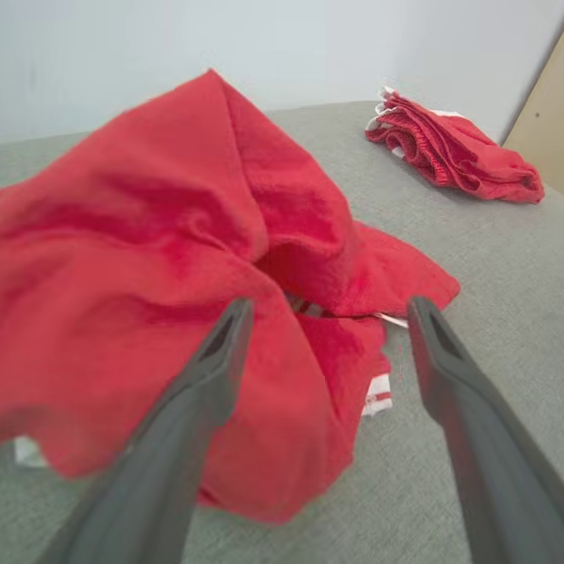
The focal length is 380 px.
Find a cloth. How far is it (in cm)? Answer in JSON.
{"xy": [431, 138], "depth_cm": 36.0}
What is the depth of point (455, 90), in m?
0.916
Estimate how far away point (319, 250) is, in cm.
16.1
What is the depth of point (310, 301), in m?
0.184
